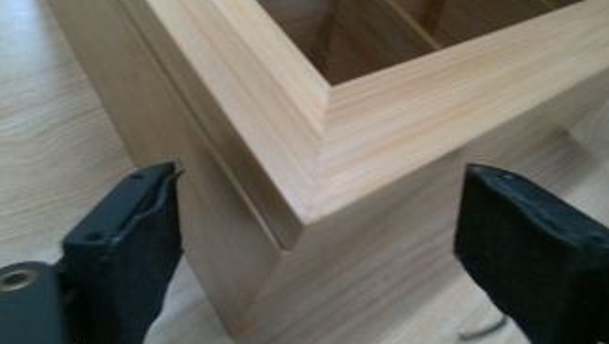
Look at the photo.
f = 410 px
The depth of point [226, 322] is 13.3 centimeters.
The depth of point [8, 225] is 13.5 centimeters.
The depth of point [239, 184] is 8.6 centimeters.
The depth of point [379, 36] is 14.5 centimeters.
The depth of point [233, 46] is 8.8 centimeters.
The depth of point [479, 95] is 10.1 centimeters.
